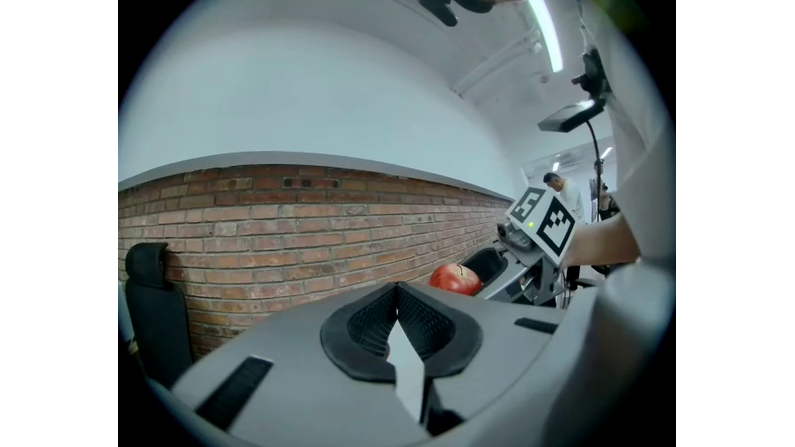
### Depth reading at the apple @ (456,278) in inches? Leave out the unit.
6.1

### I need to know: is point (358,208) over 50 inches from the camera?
no

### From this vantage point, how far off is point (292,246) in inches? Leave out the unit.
16.6

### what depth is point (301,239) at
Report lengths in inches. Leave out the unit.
17.3

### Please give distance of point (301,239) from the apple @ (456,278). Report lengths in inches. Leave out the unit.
20.7

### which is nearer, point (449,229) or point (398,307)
point (398,307)

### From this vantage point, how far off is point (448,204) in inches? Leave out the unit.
37.1

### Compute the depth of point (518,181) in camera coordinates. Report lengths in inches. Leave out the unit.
85.5

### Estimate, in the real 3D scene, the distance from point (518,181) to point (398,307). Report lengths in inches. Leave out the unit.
135.4

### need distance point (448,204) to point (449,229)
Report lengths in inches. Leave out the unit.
7.0

